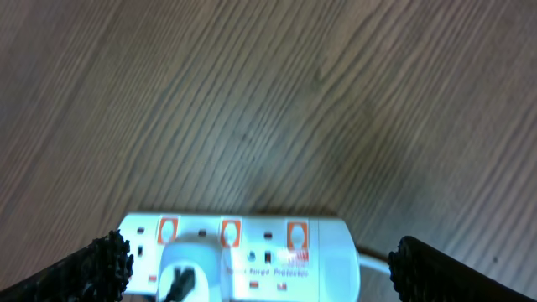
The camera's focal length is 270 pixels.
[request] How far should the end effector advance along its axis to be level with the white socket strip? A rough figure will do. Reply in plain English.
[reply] Around 9 cm forward.
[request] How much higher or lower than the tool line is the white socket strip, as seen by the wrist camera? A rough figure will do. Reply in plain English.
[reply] 9 cm down in the tool frame.
